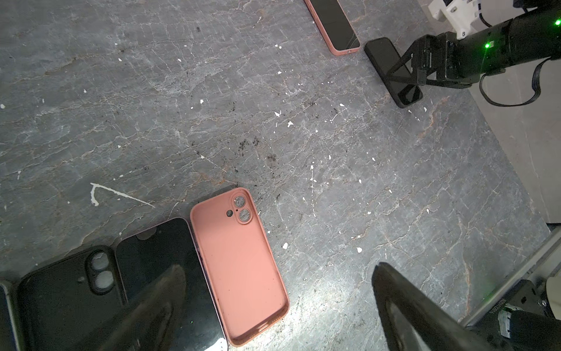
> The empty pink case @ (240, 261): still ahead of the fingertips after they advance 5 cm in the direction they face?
Yes
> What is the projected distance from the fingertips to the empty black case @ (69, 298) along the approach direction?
The along-axis distance from the fingertips to the empty black case @ (69, 298) works out to 5.0 cm.
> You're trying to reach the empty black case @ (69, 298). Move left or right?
To line up with the empty black case @ (69, 298), the gripper must shift left.
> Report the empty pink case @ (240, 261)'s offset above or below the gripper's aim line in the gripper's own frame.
The TCP, moving up or down in the gripper's frame to center on the empty pink case @ (240, 261), needs to go 11.1 cm down.
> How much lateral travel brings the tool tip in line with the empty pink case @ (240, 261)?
With respect to the gripper tips, the lateral displacement of the empty pink case @ (240, 261) is 4.7 cm to the left.
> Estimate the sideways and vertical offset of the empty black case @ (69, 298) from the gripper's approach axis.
In the gripper frame, pointing the fingers straight at the empty black case @ (69, 298) calls for a shift of 19.7 cm to the left and 9.7 cm down.
